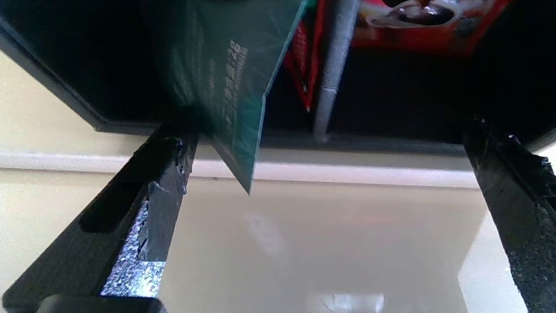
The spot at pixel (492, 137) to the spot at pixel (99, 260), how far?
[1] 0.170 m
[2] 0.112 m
2

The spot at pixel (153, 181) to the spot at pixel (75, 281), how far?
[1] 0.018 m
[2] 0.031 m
2

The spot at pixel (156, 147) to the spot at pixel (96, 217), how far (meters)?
0.031 m.

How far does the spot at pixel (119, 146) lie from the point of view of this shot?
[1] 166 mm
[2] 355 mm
1

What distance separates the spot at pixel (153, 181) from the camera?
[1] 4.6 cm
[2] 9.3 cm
2

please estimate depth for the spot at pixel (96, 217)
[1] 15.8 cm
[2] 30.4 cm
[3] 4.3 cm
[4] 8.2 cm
4

